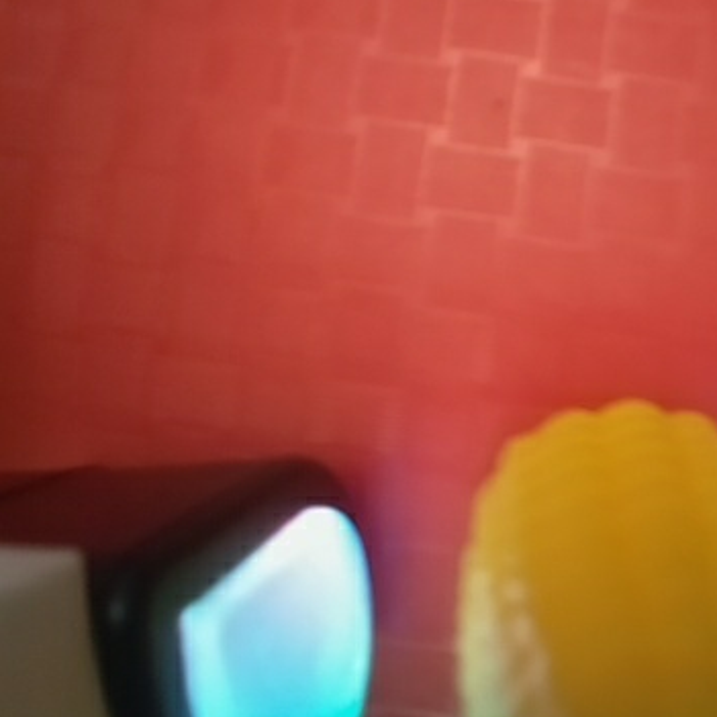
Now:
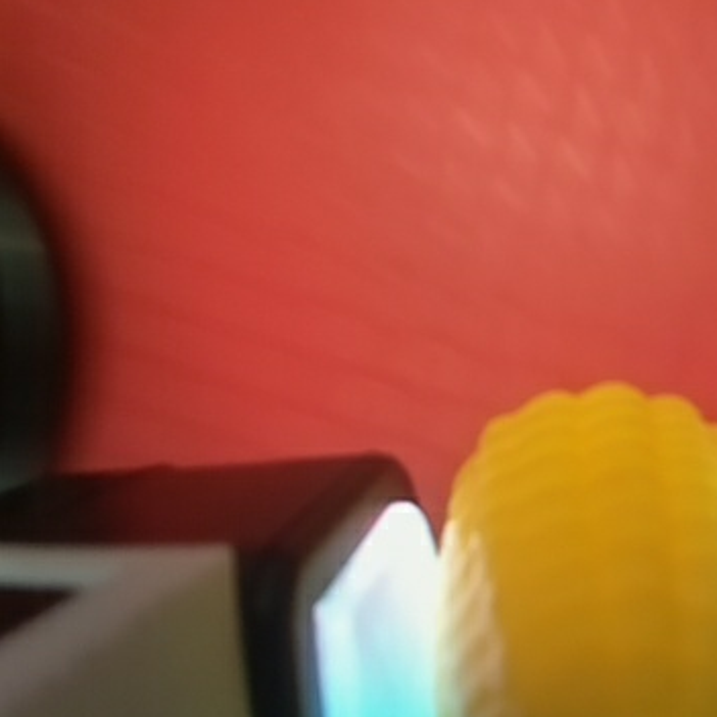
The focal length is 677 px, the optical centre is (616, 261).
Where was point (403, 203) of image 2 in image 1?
[225, 68]
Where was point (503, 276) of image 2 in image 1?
[392, 159]
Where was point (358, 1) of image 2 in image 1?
out of view
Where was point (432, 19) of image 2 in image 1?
out of view
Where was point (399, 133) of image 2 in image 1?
out of view
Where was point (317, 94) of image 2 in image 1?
out of view
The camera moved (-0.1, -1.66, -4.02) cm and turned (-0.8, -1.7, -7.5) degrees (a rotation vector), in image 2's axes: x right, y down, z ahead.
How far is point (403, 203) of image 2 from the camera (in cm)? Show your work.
In image 1: (225, 68)
Lens distortion: too large to triangulate
Depth ≈ 10.9 cm
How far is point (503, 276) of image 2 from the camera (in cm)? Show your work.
In image 1: (392, 159)
Lens distortion: small
Corrected for the turn = (392, 159) rotated by (0.8, 1.7, 7.5) degrees = (429, 123)
Parallax in y = 123 - 276 = -153 px
Pixels from centre = 123 - 261 = -138 px
Depth = (focal length · move down - pixels from centre · move ahead) / parallax = (677 · (-1.66) - (-138) · (-4.02)) / (-153) = (-1123.82 - 554.76) / (-153) = -1678.58 / (-153) = 11.0 cm
